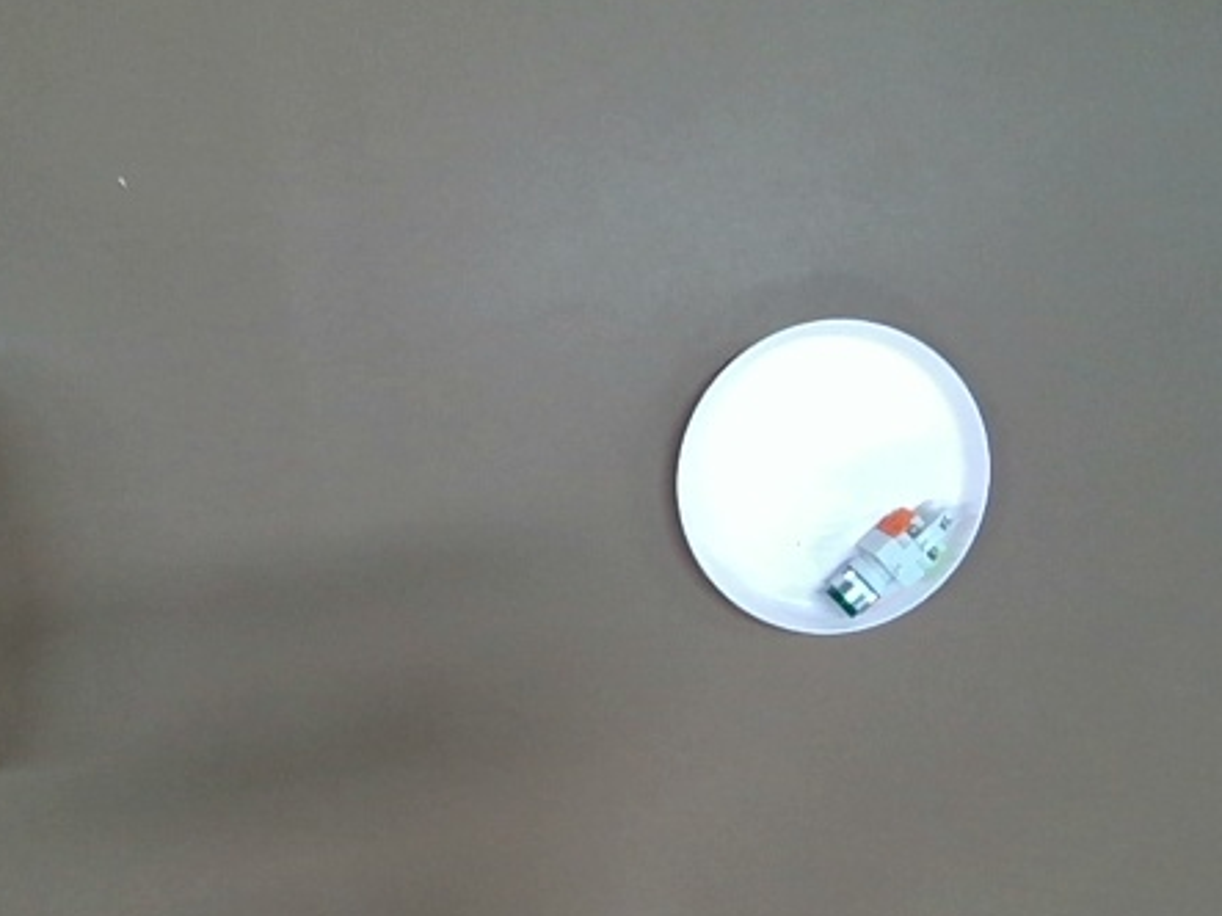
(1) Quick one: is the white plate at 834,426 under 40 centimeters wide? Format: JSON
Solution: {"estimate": true}
